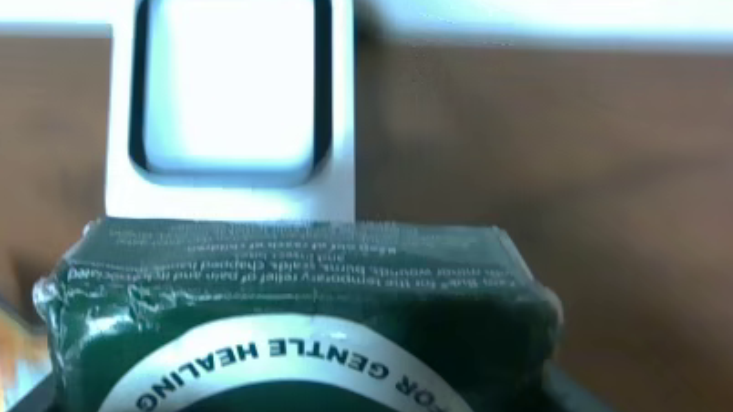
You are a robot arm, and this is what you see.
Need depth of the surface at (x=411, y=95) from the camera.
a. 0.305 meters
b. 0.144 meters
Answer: a
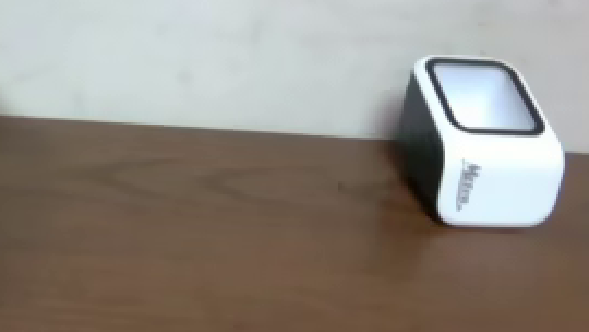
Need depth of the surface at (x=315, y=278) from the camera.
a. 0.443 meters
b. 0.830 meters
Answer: a
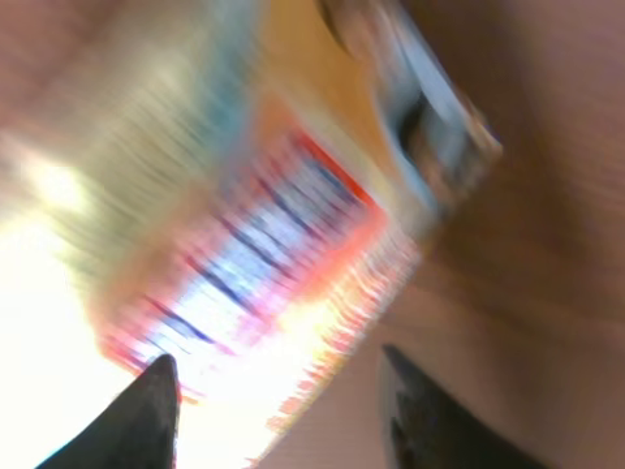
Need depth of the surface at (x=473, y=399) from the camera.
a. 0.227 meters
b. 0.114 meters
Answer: a
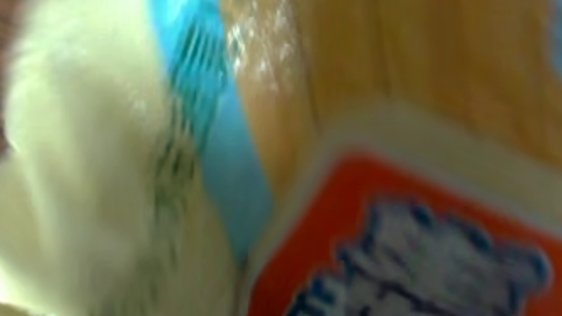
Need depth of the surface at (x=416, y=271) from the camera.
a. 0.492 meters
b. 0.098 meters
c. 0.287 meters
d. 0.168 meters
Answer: b
